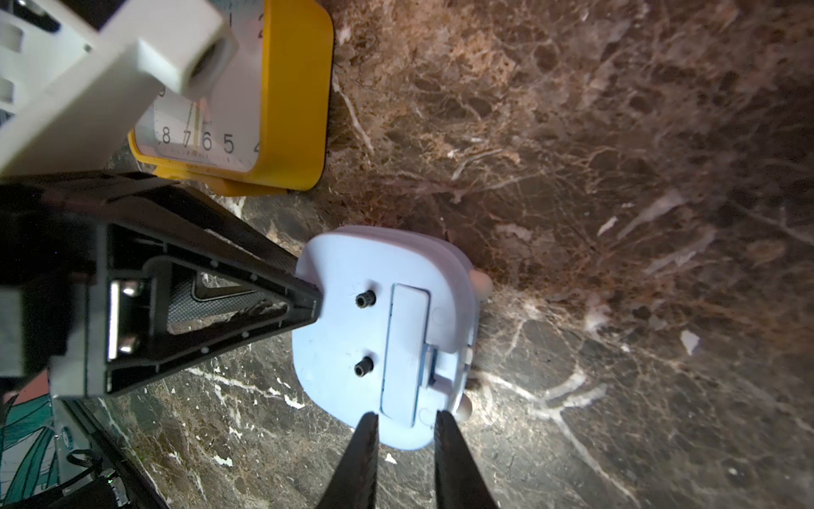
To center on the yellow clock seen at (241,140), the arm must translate left.
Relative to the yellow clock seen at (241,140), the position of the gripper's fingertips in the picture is lower.
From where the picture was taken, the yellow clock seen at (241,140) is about 17cm away.
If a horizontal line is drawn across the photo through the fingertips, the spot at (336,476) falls below it.
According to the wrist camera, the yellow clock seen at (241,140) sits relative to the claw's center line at 7cm up.
